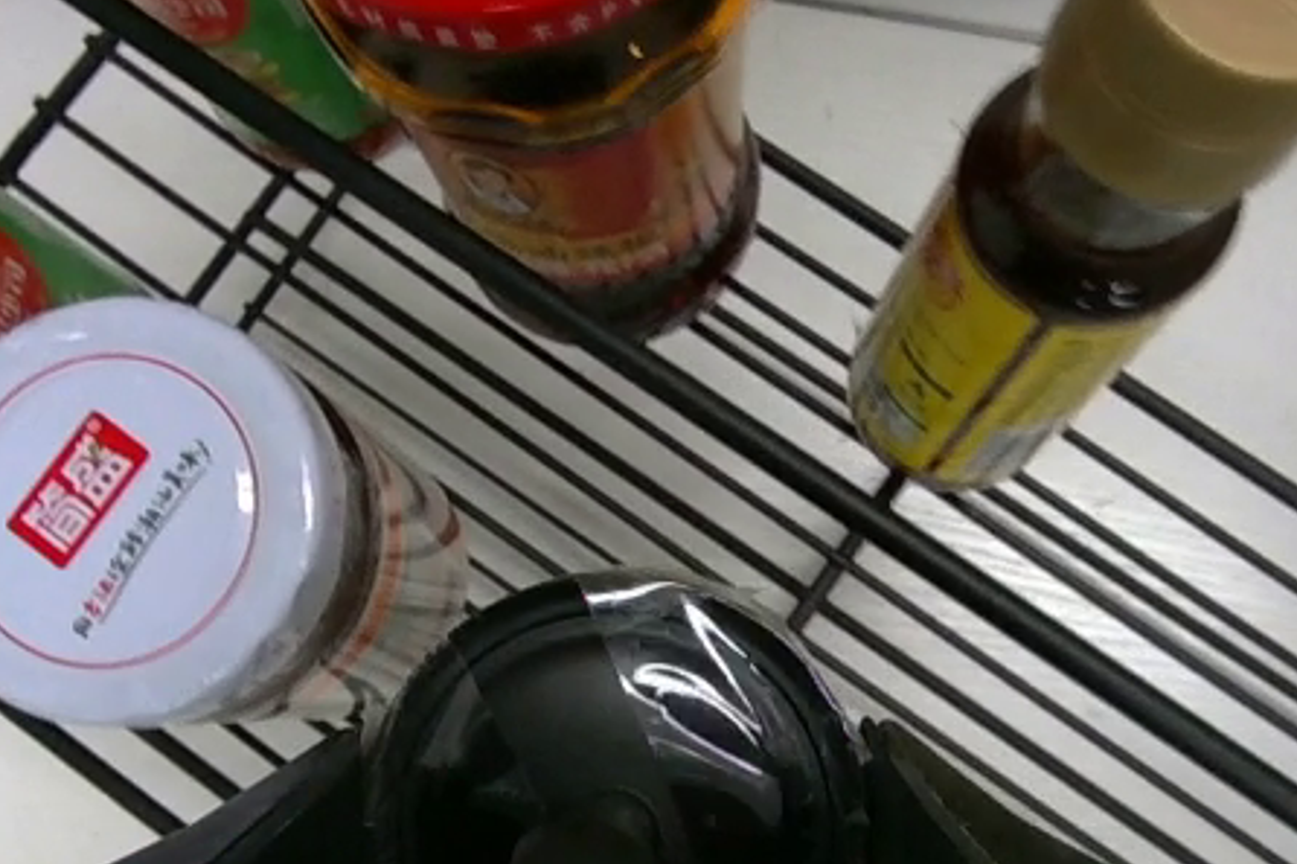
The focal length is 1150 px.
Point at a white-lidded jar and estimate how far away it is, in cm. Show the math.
Pixel: (120, 507)
Endpoints: (47, 716), (300, 375)
Size in pixels = √((300 − 47)² + (716 − 375)²) = 425 px
Actual size ≈ 6.0 cm
Distance from the camera = focal length × actual size ÷ size in pixels = 1150 × 6.0 ÷ 425 = 16.2 cm
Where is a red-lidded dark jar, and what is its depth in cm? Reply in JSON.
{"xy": [527, 42], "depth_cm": 12.8}
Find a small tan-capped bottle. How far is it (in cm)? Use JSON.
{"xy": [1091, 190], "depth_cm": 12.7}
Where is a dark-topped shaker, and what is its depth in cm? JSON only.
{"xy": [615, 827], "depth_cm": 12.0}
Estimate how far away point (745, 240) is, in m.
0.237
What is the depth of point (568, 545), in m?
0.397
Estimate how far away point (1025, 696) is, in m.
0.385
